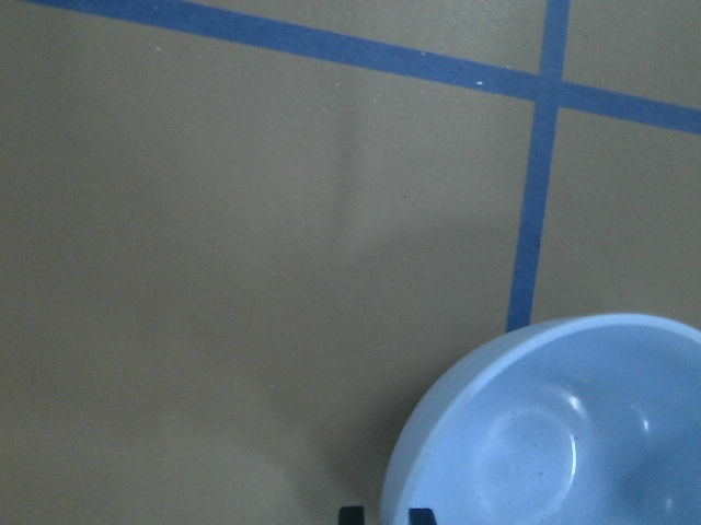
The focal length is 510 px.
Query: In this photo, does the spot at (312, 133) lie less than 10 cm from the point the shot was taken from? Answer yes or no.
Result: No.
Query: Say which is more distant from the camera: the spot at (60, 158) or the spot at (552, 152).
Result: The spot at (552, 152).
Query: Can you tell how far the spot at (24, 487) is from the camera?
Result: About 16.6 cm.
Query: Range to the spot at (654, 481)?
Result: About 18.6 cm.
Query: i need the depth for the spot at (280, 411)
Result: About 18.1 cm.
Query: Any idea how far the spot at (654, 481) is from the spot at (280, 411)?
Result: About 13.9 cm.
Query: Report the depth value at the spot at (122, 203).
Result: About 16.6 cm.
